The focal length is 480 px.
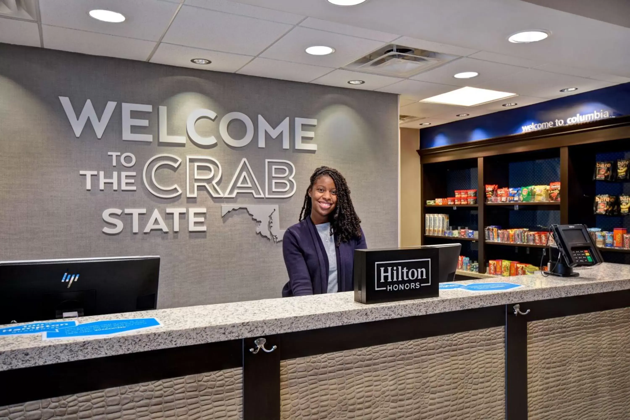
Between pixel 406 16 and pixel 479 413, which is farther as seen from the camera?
pixel 406 16

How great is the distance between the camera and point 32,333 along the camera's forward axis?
1191 mm

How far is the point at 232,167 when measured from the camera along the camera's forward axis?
424cm

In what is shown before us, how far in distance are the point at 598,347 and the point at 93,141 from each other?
3542mm

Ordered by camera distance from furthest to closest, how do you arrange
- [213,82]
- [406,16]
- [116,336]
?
1. [213,82]
2. [406,16]
3. [116,336]

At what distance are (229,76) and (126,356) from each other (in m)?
3.45

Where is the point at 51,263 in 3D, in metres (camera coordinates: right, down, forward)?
(-0.86, 0.18, 1.57)

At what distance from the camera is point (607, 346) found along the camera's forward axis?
6.98 feet

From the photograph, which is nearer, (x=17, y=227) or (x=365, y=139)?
(x=17, y=227)

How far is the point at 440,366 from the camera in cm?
166

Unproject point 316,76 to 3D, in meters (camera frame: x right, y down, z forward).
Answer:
(0.01, -1.21, 4.37)

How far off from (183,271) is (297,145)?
60.9 inches

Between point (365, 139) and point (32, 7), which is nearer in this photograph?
point (32, 7)

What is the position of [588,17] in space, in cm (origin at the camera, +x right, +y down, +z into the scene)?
(157, -110, 276)

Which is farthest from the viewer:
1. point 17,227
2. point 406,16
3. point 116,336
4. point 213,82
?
point 213,82

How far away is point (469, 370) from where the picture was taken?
67.8 inches

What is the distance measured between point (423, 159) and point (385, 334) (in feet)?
19.3

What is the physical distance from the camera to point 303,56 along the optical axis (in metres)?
3.79

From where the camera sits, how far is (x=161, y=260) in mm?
4066

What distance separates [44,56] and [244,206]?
74.9 inches

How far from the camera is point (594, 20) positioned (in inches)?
110

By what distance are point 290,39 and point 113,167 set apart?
170 centimetres

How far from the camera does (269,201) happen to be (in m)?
4.40
